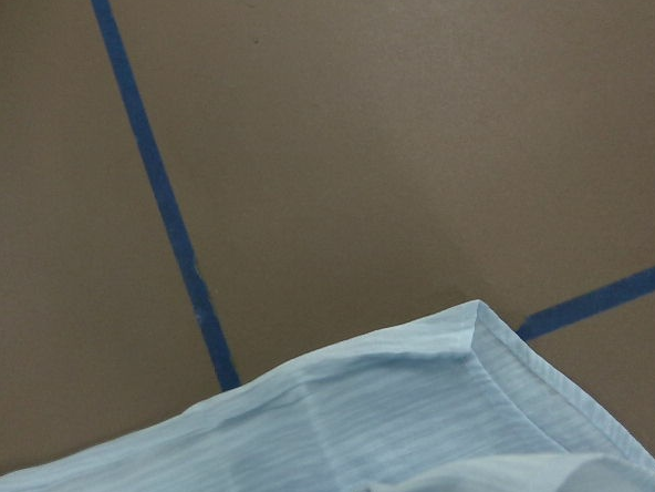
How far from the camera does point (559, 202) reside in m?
0.229

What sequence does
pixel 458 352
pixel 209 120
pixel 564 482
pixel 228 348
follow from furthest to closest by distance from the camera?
pixel 209 120, pixel 228 348, pixel 458 352, pixel 564 482

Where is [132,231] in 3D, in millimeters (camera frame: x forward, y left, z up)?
(262, 99, 8)

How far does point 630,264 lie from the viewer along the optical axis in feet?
0.715

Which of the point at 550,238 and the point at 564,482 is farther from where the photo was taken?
the point at 550,238

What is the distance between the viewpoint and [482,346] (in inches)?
8.73

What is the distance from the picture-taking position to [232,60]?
0.267 metres

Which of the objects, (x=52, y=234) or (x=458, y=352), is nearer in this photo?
(x=458, y=352)

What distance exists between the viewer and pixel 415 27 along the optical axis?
256 millimetres

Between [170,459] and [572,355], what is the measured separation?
184 millimetres

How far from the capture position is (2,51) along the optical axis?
0.963 ft

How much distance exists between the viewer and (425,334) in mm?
226

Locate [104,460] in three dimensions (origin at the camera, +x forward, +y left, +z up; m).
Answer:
(0.241, 0.105, -0.101)

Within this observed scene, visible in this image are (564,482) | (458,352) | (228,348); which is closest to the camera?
(564,482)

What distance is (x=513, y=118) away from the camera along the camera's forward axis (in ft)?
0.785

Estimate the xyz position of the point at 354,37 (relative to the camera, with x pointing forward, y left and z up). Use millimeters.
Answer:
(260, -14, 106)

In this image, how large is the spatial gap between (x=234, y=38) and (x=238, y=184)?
78mm

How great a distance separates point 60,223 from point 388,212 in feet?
0.561

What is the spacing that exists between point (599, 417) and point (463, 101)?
0.152m

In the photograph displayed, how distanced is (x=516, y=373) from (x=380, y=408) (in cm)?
6.0

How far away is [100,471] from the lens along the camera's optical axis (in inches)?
9.46

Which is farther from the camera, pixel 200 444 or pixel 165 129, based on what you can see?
pixel 165 129

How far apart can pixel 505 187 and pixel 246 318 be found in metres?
0.135
